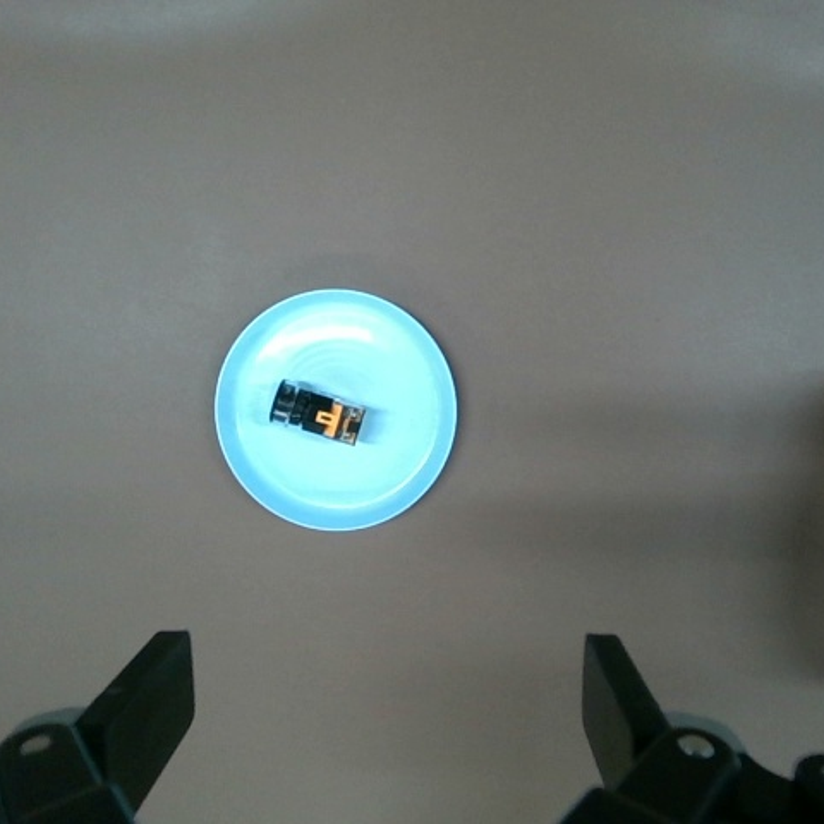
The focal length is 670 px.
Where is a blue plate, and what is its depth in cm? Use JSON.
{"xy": [342, 342], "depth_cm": 51.5}
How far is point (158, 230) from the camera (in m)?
0.518
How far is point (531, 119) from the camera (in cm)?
50.4
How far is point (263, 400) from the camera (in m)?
0.522
